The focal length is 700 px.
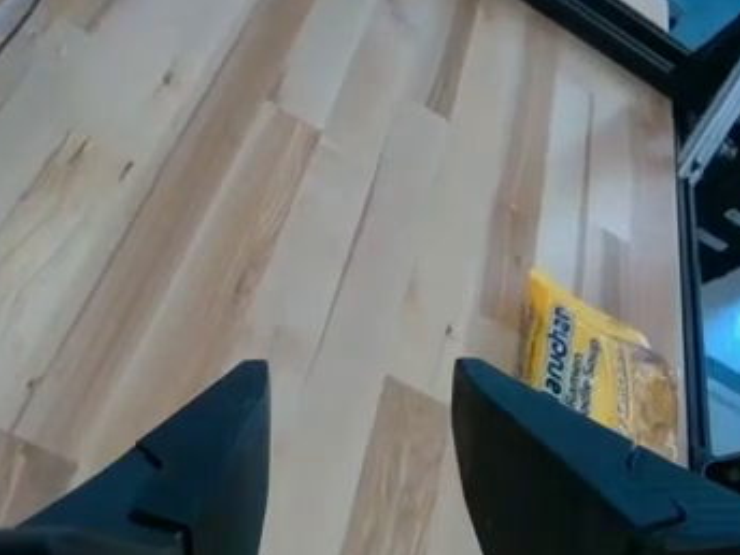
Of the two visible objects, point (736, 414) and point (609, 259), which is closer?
point (609, 259)

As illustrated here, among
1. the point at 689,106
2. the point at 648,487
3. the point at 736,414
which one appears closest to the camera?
the point at 648,487

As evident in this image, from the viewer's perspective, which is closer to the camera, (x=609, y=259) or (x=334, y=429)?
(x=334, y=429)

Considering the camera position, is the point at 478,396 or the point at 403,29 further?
the point at 403,29

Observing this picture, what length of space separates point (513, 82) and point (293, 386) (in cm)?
36.7

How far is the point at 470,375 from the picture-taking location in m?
0.101

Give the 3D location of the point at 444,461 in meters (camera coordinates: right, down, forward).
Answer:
(0.040, 0.103, 0.398)

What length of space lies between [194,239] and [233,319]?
0.167 ft

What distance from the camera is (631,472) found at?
7.2 cm

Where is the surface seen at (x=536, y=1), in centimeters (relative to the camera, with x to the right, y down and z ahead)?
(15.8, -26.5, 68.3)

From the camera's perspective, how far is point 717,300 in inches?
87.78

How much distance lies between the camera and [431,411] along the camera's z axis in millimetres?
408

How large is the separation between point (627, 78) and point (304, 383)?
51.4 cm

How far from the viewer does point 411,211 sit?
47.7 cm

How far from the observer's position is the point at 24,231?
333 mm

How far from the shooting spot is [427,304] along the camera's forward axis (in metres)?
0.446

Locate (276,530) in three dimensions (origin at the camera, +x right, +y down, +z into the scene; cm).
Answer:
(-4.5, 12.0, 32.9)

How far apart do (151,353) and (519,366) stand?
0.233 metres

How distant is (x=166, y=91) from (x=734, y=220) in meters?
0.678

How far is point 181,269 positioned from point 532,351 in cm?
21.8

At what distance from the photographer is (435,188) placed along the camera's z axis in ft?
1.638

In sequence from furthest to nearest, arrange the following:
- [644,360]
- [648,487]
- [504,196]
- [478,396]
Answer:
[504,196], [644,360], [478,396], [648,487]

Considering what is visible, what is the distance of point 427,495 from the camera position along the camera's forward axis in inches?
15.01
